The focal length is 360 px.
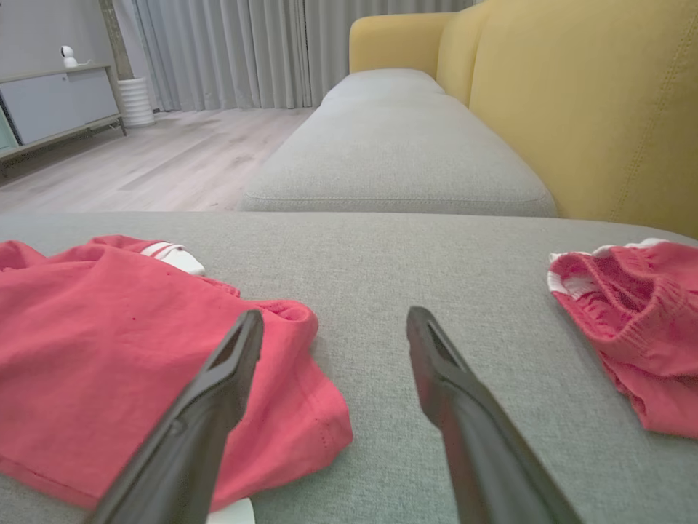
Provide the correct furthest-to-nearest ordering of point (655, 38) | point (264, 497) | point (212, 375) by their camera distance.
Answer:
point (655, 38) → point (264, 497) → point (212, 375)

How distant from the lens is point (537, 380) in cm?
21.3

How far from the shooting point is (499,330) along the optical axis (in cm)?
24.9

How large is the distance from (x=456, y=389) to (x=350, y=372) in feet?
0.475

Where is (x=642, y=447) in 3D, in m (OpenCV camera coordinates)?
(0.151, 0.095, 0.178)

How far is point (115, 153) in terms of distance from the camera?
90.40 inches

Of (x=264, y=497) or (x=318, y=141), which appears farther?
(x=318, y=141)

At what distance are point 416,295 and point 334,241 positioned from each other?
4.56 inches

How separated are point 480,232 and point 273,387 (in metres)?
0.295

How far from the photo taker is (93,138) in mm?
2767

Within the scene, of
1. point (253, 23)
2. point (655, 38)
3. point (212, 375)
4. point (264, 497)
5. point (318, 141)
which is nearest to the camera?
point (212, 375)

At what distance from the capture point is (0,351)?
17.1cm

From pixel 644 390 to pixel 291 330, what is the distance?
0.638ft

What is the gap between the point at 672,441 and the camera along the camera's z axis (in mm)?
182

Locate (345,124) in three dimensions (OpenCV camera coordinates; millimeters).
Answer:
(-11, -341, 916)

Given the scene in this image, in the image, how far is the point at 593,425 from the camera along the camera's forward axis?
18.9 centimetres

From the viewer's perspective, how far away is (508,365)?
22.2 centimetres

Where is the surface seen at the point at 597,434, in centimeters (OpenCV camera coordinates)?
(13.1, 9.0, 18.5)

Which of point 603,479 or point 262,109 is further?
point 262,109

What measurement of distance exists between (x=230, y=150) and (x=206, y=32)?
6.296ft

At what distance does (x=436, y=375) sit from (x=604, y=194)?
61.1 cm

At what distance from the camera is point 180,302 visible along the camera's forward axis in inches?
7.98

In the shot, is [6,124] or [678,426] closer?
[678,426]
